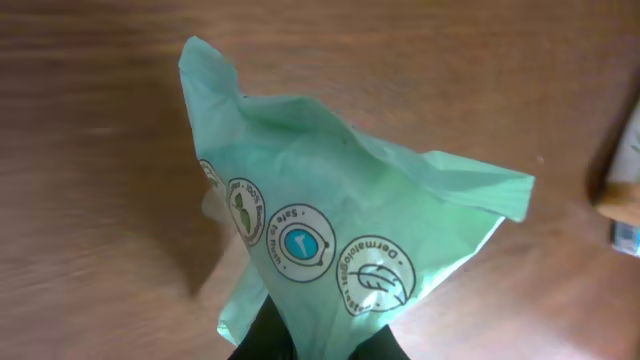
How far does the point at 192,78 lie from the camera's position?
9.6 centimetres

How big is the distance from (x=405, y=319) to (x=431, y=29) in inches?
7.32

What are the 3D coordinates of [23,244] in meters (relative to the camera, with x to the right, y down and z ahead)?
(-0.104, 0.023, 0.113)

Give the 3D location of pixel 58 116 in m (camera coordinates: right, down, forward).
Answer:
(-0.088, -0.021, 0.110)

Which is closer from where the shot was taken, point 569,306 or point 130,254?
point 130,254

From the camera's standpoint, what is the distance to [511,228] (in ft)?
0.866

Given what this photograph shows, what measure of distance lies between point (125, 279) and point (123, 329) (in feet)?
0.076

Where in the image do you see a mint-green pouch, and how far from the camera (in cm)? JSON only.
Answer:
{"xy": [330, 200], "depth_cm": 7.3}

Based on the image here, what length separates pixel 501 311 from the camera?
0.289 metres

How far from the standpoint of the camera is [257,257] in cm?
7.5

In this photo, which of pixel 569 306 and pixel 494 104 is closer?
pixel 494 104

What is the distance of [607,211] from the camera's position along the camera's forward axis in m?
0.322

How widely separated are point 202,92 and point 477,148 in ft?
0.620

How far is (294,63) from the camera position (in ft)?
0.476

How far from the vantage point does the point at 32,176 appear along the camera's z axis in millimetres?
110

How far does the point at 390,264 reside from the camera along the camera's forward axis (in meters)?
0.069

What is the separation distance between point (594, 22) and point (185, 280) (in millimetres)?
340

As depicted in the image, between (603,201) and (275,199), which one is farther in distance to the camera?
(603,201)
